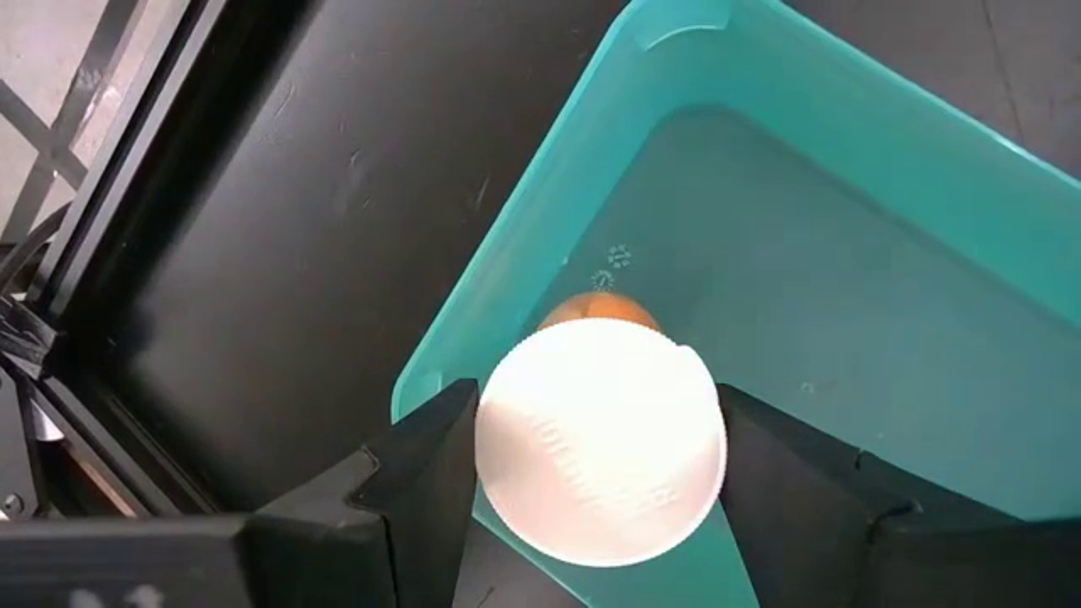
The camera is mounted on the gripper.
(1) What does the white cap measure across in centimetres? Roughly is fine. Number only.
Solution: 4
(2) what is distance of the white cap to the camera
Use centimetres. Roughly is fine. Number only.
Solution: 9
